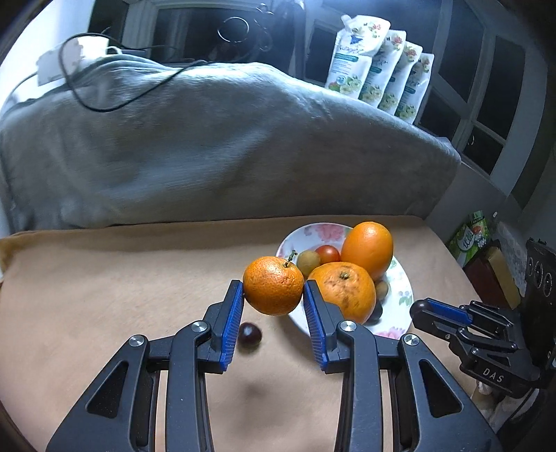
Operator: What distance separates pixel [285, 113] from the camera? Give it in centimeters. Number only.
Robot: 18.8
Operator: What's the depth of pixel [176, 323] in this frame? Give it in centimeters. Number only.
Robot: 17.3
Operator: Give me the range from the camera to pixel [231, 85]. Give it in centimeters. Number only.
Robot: 16.5
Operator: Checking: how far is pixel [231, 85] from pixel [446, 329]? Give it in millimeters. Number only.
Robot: 284
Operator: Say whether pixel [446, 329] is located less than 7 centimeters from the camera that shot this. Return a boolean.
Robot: false
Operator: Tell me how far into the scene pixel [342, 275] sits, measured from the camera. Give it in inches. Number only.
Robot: 7.2
